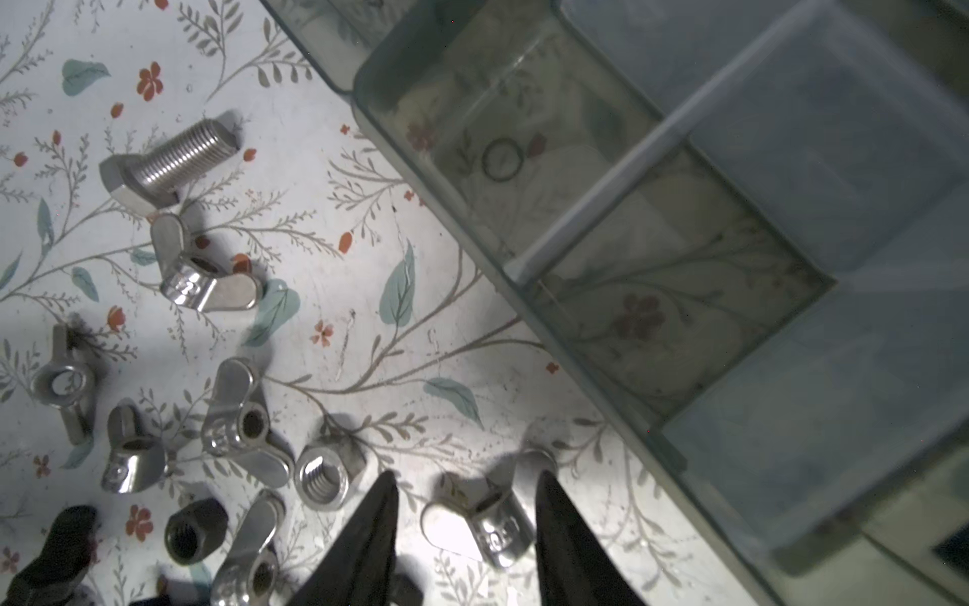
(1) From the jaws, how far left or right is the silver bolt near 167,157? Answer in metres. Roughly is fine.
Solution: The side offset from the fingertips to the silver bolt near 167,157 works out to 0.12 metres left.
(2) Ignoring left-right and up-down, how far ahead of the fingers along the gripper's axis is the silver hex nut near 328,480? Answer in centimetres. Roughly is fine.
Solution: The gripper's remaining advance to be level with the silver hex nut near 328,480 is 3 centimetres.
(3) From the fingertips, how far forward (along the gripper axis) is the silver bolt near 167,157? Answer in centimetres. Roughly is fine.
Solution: To be level with the silver bolt near 167,157, the gripper must still advance 9 centimetres.
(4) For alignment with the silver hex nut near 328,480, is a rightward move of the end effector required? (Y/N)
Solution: N
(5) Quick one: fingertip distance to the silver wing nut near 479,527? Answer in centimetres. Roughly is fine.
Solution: Measured at the fingertips, my distance to the silver wing nut near 479,527 is 4 centimetres.
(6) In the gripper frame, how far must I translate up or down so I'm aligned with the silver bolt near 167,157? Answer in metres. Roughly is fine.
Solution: The gripper's vertical error to the silver bolt near 167,157, expressed in its own frame, is 0.07 metres up.
